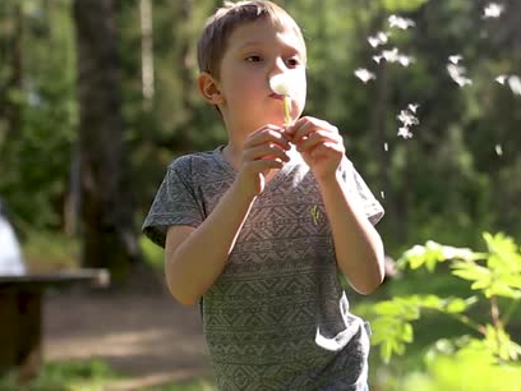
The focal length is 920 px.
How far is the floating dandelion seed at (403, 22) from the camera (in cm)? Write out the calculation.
Endpoints: (387, 20), (415, 25)
True size ≈ 7.4 cm
Apparent size = √((415 − 387)² + (25 − 20)²) = 28 px
Depth = focal length × true size / apparent size = 920 × 7.4 / 28 = 243.1 cm
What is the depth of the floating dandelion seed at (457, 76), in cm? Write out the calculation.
Endpoints: (449, 63), (464, 86)
True size ≈ 7.5 cm
Apparent size = √((464 − 449)² + (86 − 63)²) = 27 px
Depth = focal length × true size / apparent size = 920 × 7.5 / 27 = 255.6 cm
